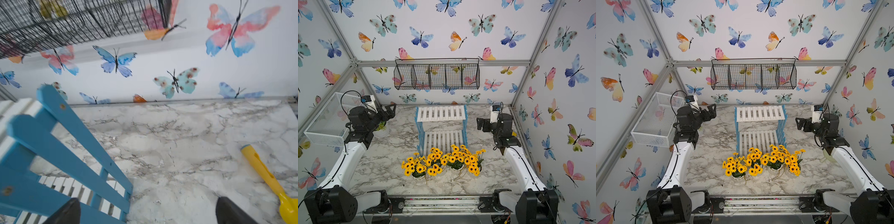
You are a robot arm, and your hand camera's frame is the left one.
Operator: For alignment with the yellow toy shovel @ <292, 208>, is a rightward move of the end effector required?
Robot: Yes
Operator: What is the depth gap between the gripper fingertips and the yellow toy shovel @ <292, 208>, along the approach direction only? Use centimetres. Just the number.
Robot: 11.0
